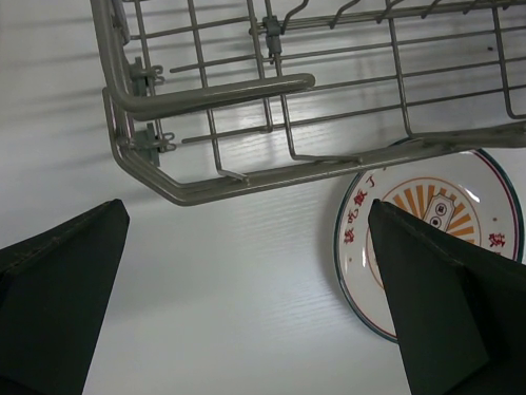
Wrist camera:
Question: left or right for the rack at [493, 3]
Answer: right

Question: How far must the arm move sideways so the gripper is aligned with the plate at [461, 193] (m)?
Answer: right by 0.200 m

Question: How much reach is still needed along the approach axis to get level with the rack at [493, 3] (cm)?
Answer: 28.0 cm

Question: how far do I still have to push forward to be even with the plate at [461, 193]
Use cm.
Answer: 14.8 cm

